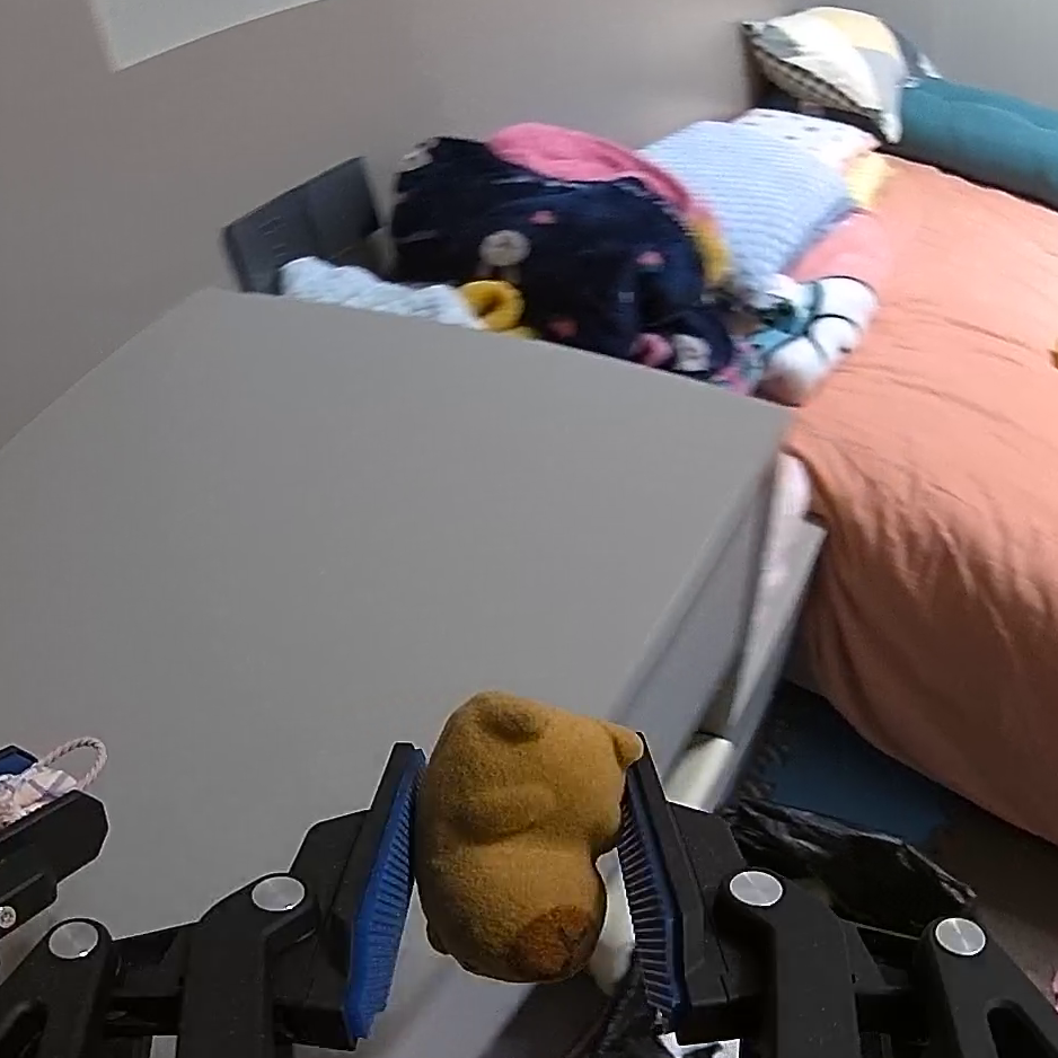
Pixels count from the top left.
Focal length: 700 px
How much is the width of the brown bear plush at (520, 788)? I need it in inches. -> Roughly 1.1 in.
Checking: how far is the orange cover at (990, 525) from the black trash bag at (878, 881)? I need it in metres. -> Roughly 0.407 m.
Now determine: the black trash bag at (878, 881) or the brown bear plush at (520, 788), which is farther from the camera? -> The black trash bag.
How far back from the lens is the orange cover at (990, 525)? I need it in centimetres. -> Roughly 59.6 cm.
